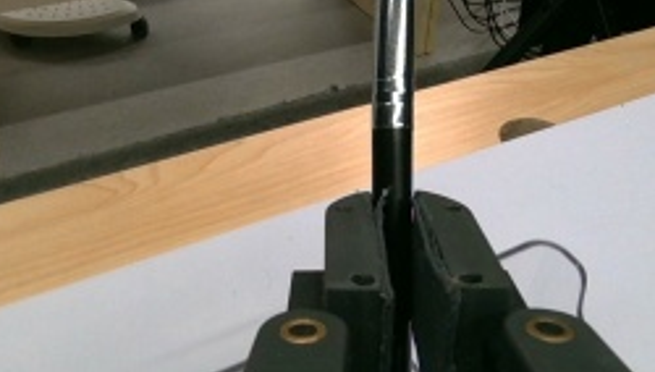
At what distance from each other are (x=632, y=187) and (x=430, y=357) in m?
0.280

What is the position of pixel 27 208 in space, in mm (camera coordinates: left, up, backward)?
(171, -13, -324)

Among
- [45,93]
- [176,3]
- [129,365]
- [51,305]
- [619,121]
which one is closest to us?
[129,365]

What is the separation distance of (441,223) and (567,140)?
286 millimetres

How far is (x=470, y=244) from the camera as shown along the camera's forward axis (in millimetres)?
87

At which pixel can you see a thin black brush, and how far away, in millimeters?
(389, 30), 95 millimeters

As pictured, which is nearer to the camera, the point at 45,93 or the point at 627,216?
the point at 627,216

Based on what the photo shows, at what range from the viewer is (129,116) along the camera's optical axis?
144.4cm

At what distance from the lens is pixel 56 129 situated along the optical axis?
1.403 metres

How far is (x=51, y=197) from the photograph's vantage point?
33.2cm

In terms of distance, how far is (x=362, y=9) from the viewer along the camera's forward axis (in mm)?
1894

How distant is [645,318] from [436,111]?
202mm

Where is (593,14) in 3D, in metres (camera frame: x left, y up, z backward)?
(-0.630, 0.405, -1.347)

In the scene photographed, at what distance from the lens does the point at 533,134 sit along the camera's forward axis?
35.0cm

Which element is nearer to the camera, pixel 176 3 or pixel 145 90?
pixel 145 90

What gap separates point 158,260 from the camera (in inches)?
10.65

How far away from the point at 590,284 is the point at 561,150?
0.103 metres

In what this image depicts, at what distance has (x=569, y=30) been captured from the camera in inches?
54.22
